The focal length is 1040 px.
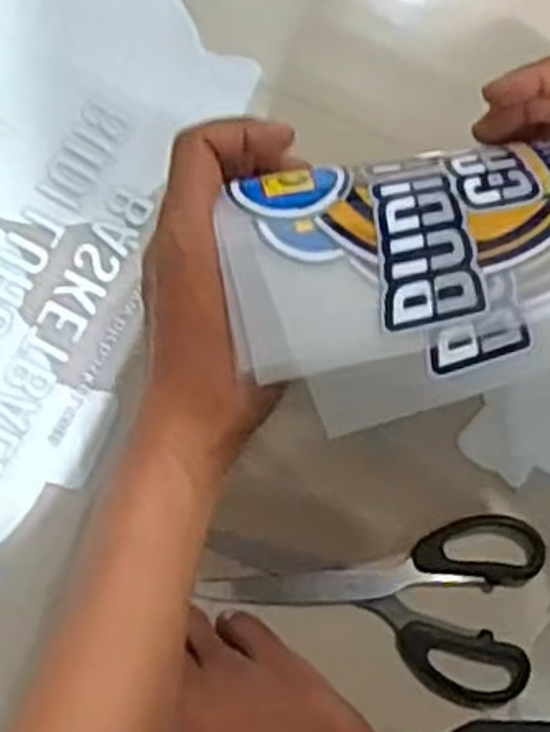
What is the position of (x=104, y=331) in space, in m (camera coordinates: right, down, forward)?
(-0.091, -0.019, 0.559)

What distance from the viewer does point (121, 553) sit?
0.41 meters

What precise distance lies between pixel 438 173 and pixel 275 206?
0.07 meters

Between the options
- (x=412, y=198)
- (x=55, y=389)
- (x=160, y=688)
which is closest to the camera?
(x=160, y=688)

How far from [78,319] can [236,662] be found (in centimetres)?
19.6

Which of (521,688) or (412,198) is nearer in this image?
(412,198)

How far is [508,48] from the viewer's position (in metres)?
0.59

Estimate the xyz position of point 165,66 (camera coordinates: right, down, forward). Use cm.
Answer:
(-6.0, -16.6, 56.8)

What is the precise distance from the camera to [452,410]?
0.58m

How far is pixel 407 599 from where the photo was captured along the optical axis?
1.867 ft

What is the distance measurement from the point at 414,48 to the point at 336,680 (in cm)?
35.3

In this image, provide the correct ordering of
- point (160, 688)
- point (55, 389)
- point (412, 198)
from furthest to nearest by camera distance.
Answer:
point (55, 389)
point (412, 198)
point (160, 688)

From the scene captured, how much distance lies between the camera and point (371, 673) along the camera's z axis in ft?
1.83

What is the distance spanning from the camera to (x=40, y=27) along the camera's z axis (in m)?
0.57

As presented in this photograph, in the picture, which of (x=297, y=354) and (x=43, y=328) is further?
(x=43, y=328)

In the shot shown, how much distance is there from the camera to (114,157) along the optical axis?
564 mm

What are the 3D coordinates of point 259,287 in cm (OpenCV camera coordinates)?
(-0.6, -3.3, 42.9)

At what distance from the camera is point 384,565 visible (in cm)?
57.0

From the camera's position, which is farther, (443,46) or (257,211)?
(443,46)

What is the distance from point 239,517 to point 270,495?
20mm

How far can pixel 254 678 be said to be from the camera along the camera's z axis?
534mm

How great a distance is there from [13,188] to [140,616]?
0.26 m

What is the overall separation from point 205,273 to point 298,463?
16.8 centimetres
